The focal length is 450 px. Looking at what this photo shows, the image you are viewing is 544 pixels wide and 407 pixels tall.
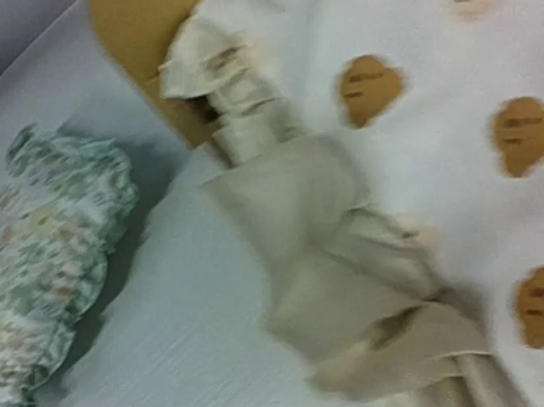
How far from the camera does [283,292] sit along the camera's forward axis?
24.0 centimetres

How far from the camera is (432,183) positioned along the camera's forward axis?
0.741ft

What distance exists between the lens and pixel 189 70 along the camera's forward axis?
0.287 meters

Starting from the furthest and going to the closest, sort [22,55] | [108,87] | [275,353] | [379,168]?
[22,55] > [108,87] > [275,353] > [379,168]

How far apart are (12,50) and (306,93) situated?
0.453 meters

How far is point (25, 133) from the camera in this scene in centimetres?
36.7

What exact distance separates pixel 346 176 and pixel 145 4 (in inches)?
6.20

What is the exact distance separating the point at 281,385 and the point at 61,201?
23.0 centimetres

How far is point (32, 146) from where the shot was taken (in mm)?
354

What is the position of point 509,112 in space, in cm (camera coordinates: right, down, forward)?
(11.8, -4.7, 20.2)

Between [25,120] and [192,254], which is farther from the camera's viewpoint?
[25,120]

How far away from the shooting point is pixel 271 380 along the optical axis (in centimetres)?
30.4

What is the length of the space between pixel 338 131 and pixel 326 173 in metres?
0.035

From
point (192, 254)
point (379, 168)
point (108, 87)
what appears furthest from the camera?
point (108, 87)

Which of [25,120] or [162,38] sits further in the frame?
[25,120]

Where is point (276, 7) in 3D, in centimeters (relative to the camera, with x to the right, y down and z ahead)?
(0.5, -12.9, 27.9)

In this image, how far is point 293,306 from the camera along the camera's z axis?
0.777ft

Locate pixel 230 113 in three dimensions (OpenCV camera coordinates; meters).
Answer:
(-0.025, -0.056, 0.276)

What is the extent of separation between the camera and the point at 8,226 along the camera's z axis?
343 millimetres

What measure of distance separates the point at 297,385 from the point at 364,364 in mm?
100

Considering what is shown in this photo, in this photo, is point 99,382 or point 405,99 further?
point 99,382

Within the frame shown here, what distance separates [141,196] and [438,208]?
251 mm

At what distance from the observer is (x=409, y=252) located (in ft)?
0.770
